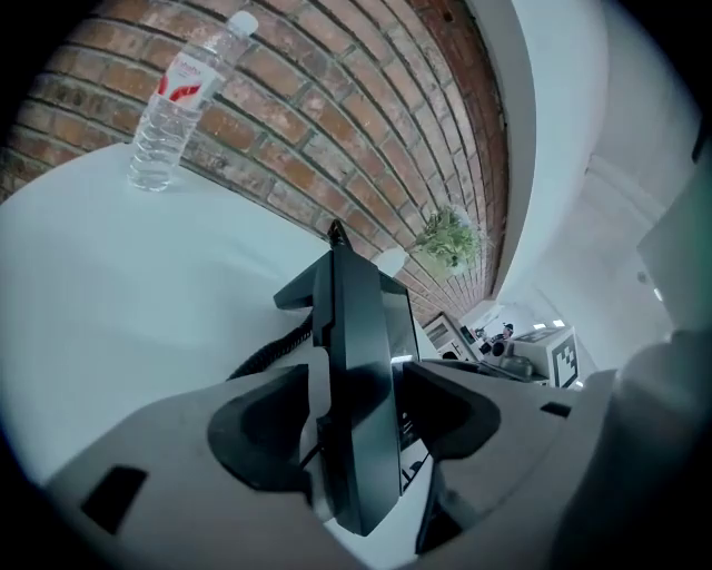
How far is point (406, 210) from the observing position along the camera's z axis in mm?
472

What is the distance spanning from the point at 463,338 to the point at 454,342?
3.60 inches

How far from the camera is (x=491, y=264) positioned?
1.230 m

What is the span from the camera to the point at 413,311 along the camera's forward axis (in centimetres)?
114.2

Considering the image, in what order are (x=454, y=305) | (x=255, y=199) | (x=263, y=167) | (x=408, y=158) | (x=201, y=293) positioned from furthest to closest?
1. (x=454, y=305)
2. (x=408, y=158)
3. (x=255, y=199)
4. (x=263, y=167)
5. (x=201, y=293)

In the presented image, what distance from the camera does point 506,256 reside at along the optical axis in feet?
3.362

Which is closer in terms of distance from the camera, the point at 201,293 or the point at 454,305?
the point at 201,293

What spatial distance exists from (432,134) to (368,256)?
395 millimetres

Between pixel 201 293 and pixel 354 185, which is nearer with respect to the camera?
pixel 201 293

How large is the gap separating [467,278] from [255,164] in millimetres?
1432

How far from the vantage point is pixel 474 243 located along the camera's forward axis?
1.098 feet

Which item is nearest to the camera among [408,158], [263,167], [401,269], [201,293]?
[201,293]

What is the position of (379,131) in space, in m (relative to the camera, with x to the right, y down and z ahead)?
(0.048, -0.321, 0.282)

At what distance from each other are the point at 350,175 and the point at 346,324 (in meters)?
0.360

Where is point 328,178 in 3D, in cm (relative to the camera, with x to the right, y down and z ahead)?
(-6.1, -22.4, 32.1)

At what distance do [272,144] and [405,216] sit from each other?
397 mm

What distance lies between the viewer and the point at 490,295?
2.325m

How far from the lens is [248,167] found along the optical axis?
240 millimetres

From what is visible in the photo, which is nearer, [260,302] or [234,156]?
[260,302]

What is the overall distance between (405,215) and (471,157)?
302 mm

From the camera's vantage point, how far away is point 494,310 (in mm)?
2411

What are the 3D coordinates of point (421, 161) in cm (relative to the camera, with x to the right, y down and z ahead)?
(16.6, -31.9, 36.8)

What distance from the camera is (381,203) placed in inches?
16.51
